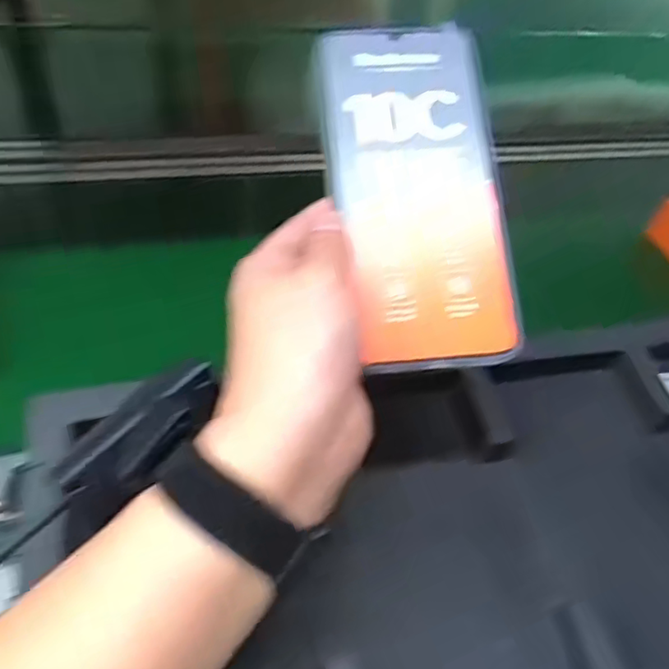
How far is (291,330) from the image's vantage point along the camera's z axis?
0.219m

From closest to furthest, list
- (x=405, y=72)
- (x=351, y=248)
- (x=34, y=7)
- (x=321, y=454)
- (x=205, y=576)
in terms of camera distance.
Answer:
(x=205, y=576)
(x=321, y=454)
(x=351, y=248)
(x=405, y=72)
(x=34, y=7)

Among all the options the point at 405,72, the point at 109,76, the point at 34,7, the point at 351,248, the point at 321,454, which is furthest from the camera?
the point at 109,76

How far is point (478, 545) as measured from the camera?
0.322 metres

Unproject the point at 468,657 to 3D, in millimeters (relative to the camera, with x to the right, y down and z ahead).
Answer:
(63, 152, 286)

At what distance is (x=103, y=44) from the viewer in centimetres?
119.7

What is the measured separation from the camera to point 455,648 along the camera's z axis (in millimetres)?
287

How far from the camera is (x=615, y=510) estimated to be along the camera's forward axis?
13.92 inches

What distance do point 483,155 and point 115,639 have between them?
254 mm

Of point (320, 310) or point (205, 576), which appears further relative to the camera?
point (320, 310)

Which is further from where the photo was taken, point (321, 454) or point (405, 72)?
point (405, 72)

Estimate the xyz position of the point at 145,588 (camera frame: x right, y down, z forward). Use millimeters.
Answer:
(-58, 77, 186)

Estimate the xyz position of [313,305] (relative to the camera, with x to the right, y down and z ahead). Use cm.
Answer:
(-0.8, -1.1, 22.3)

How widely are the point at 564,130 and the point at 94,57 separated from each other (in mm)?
1179

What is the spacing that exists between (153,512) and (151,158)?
28.63 inches

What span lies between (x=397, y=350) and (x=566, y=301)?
1385mm

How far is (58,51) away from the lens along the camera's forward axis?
3.882ft

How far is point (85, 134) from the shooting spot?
128.7 centimetres

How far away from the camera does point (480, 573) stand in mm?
312

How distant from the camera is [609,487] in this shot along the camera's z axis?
0.360 m

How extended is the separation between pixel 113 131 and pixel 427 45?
114.9 cm

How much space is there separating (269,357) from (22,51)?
124.3cm

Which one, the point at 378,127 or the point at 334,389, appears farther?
the point at 378,127
